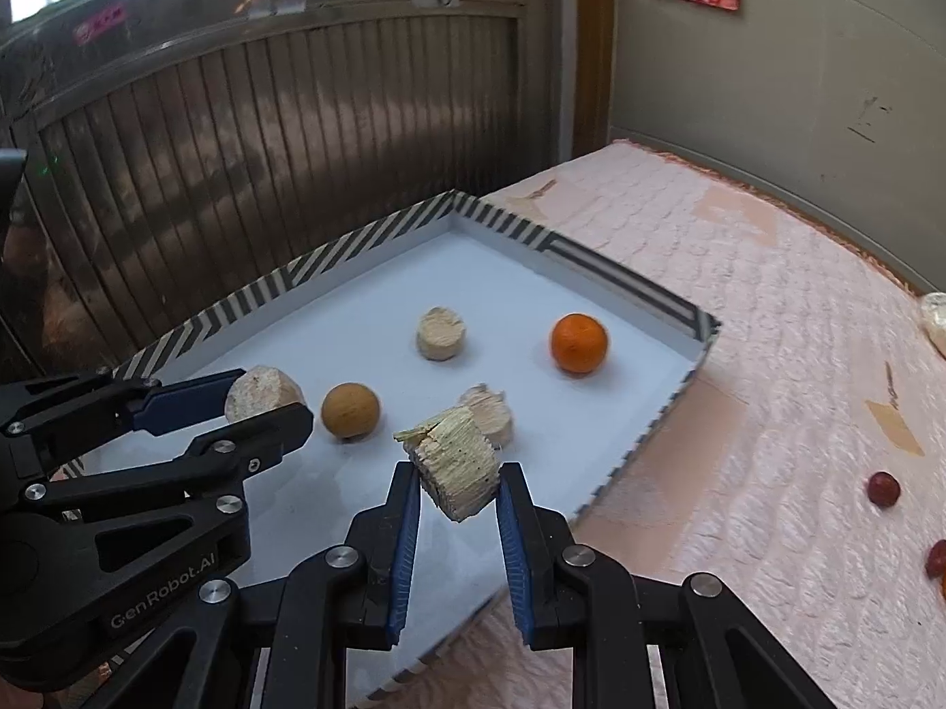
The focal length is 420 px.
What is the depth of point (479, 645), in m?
0.135
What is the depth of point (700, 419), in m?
0.198
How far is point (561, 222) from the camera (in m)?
0.348
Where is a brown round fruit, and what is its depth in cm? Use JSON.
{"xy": [349, 407], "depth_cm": 18.7}
